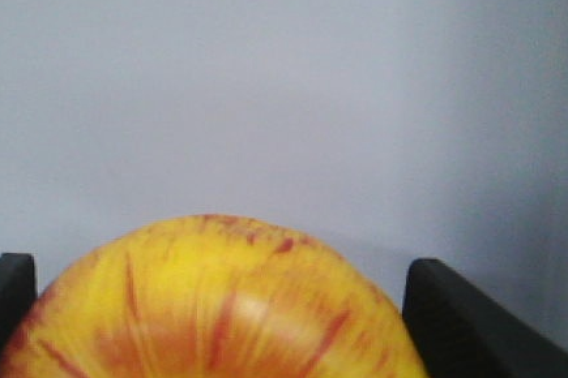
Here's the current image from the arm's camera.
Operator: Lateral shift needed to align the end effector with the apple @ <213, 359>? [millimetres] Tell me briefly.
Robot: Approximately 2 mm to the left.
